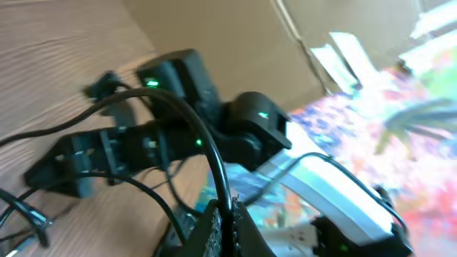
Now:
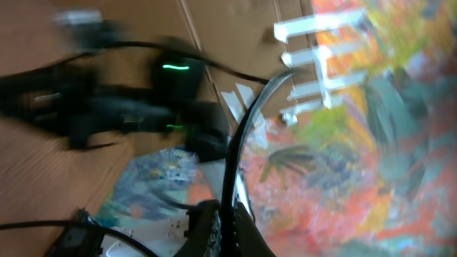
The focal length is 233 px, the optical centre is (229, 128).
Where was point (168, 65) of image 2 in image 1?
moved
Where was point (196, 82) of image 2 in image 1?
moved
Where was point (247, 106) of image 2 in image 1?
[348, 60]
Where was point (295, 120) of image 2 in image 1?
[427, 65]
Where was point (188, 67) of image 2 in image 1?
moved
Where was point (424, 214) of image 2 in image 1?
out of view
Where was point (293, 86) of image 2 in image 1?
[422, 14]
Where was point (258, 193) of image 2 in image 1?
[373, 168]
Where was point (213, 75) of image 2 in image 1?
[299, 29]
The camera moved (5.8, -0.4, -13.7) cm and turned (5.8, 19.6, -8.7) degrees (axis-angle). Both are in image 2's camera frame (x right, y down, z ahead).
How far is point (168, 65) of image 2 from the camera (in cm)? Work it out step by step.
Match in image 1: it moved, so can't triangulate
Depth ≈ 26.2 cm
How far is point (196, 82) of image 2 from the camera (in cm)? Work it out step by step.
Match in image 1: it moved, so can't triangulate
Depth ≈ 28.4 cm
